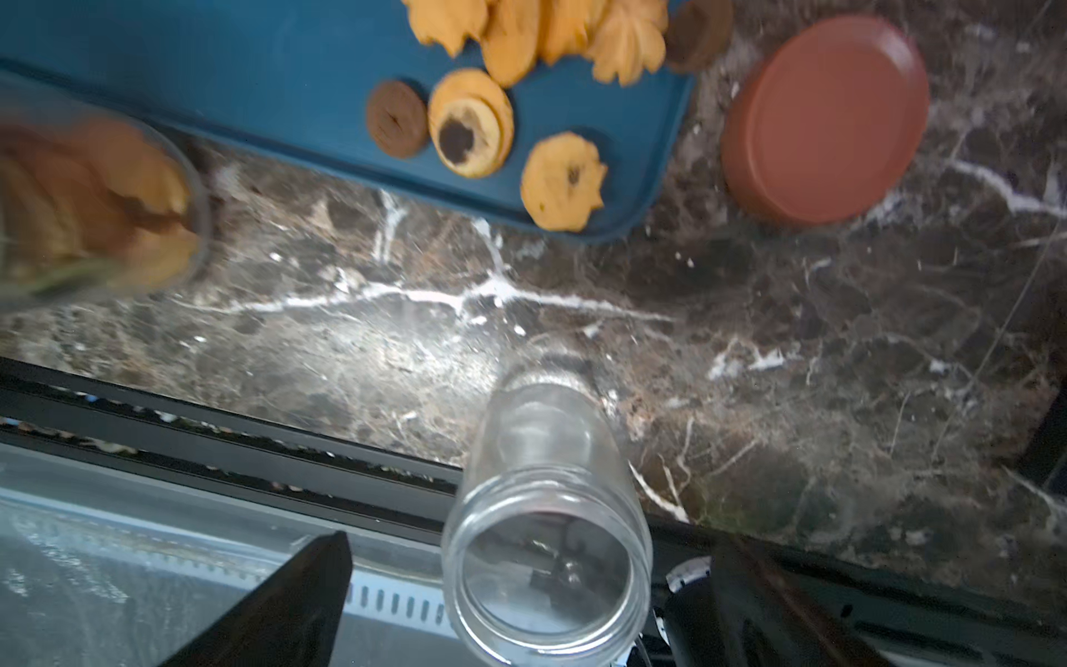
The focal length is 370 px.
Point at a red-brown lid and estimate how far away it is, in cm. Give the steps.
Position in the image: (828, 114)
Edges: (761, 66), (894, 183)
Apparent size = √((894 − 761)² + (183 − 66)²) = 177 px
Real size ≈ 8.2 cm
Distance from the camera = focal length × real size ÷ apparent size = 370 × 8.2 ÷ 177 = 17.1 cm
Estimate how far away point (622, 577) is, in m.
0.143
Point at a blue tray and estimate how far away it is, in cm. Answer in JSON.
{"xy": [261, 75], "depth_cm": 18.6}
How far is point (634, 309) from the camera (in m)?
0.213
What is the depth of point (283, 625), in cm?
7.1
